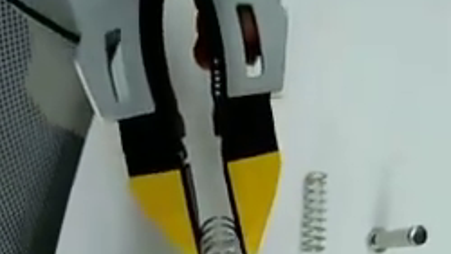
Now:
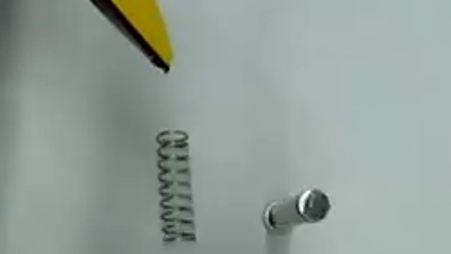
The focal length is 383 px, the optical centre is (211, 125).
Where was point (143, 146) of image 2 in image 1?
[293, 182]
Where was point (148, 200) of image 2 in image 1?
[294, 221]
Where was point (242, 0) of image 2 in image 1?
[367, 76]
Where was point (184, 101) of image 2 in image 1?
[324, 151]
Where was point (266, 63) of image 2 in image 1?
[380, 129]
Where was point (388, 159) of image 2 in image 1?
out of view
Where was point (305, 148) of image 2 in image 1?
[401, 195]
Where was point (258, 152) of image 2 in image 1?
[370, 194]
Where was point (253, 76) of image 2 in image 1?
[371, 138]
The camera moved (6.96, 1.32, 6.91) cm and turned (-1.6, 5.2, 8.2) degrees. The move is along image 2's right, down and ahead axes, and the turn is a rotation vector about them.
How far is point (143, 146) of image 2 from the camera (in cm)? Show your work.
Match in image 1: (293, 182)
Lens distortion: small
Without the rotation = (293, 182) rotated by (1.6, -5.2, -8.2) degrees = (263, 161)
Disparity in x = 263 − 143 = 120 px
Pixels from centre = 263 − 211 = 52 px
Depth = (focal length × move right − pixels from centre × move ahead) ÷ disparity = (383 × 6.96 − 52 × 6.91) ÷ 120 = (2665.68 − 359.32) ÷ 120 = 2306.36 ÷ 120 = 19.2 cm
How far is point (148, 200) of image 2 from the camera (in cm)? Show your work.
Match in image 1: (294, 221)
Lens distortion: small
Without the rotation = (294, 221) rotated by (1.6, -5.2, -8.2) degrees = (270, 198)
Disparity in x = 270 − 148 = 122 px
Pixels from centre = 270 − 211 = 59 px
Depth = (focal length × move right − pixels from centre × move ahead) ÷ disparity = (383 × 6.96 − 59 × 6.91) ÷ 122 = (2665.68 − 407.69) ÷ 122 = 2257.99 ÷ 122 = 18.5 cm
